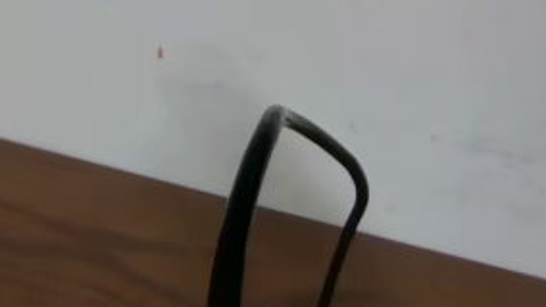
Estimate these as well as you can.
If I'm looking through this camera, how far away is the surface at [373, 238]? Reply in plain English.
Maybe 64.2 centimeters.
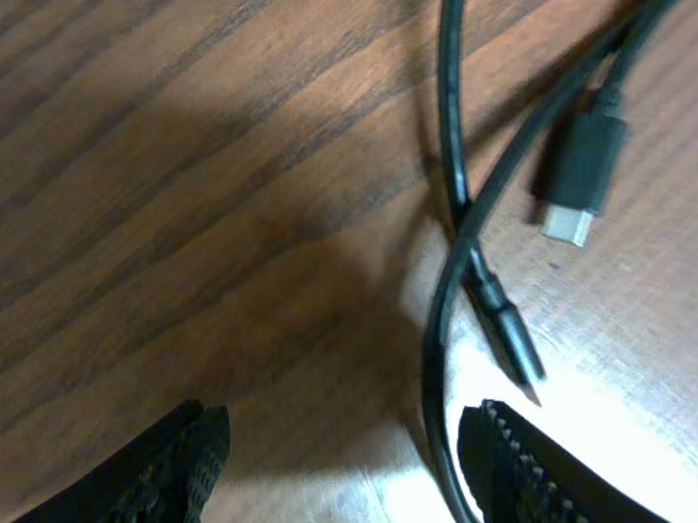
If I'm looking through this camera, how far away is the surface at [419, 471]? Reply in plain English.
Maybe 11.1 centimeters.
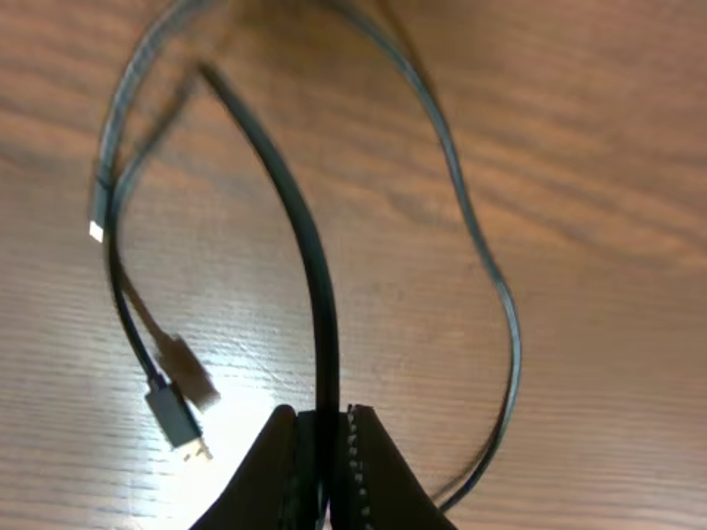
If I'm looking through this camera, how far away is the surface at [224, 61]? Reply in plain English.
Maybe 19.8 centimeters.
